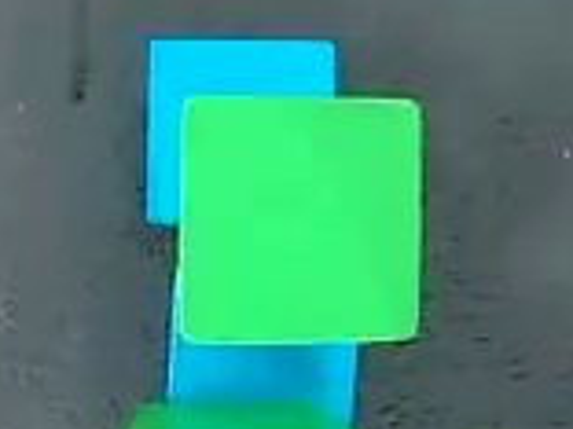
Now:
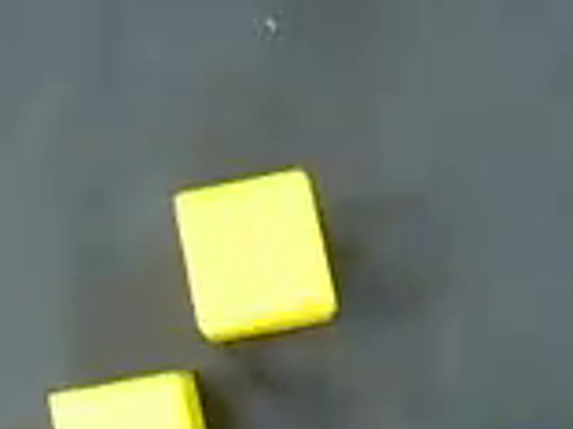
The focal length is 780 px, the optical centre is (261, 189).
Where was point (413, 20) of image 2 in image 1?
out of view
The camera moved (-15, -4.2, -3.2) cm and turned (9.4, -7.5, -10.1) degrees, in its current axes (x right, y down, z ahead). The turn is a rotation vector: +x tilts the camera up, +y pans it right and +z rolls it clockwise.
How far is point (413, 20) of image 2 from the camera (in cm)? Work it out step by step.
Same point in image 1: out of view, so can't triangulate
Depth by eye ≈ 21.0 cm
